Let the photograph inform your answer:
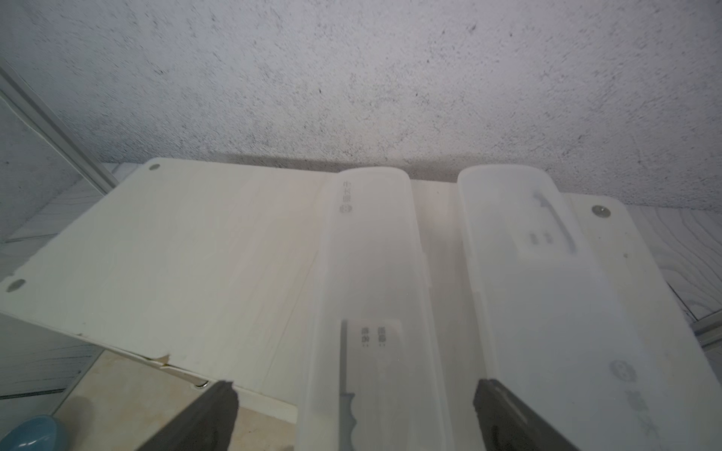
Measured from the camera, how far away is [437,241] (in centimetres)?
19.6

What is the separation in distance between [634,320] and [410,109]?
0.920 feet

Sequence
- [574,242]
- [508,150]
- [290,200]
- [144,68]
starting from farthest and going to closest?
[144,68] → [508,150] → [290,200] → [574,242]

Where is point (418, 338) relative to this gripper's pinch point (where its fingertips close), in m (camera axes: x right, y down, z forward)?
(0.035, 0.005, 0.053)

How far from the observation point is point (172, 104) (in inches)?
15.77

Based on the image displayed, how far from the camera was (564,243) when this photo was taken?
165 mm

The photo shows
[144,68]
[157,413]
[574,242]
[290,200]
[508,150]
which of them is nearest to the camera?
[574,242]

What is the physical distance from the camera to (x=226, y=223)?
0.228m

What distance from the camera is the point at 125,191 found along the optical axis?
274 mm

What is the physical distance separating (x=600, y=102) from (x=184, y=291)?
42.4 centimetres

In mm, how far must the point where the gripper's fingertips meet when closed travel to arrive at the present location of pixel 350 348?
53

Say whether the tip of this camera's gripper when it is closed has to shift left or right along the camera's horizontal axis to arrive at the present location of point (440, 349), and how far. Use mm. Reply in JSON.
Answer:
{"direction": "right", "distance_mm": 49}

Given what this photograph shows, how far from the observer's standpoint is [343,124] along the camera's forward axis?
0.367m

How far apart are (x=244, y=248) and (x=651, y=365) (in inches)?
10.04

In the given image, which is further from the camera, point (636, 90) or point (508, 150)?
point (508, 150)

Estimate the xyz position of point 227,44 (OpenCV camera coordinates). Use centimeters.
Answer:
(-16.6, -23.0, 32.4)

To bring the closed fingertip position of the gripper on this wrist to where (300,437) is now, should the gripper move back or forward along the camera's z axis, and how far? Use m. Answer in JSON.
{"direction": "forward", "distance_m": 0.030}

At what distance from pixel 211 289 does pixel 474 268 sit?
0.188m

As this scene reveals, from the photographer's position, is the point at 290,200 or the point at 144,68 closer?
the point at 290,200

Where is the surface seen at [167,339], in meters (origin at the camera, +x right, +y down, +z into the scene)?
(-0.127, 0.064, 0.170)

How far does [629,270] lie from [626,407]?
97 millimetres

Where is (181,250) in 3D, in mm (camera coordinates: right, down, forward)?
(-149, 11, 215)

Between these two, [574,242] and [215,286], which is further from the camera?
[215,286]

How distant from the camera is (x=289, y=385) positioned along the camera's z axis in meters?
0.147

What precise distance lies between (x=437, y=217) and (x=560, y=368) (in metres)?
0.119

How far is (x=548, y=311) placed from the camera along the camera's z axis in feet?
0.469

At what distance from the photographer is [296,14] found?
0.286 metres
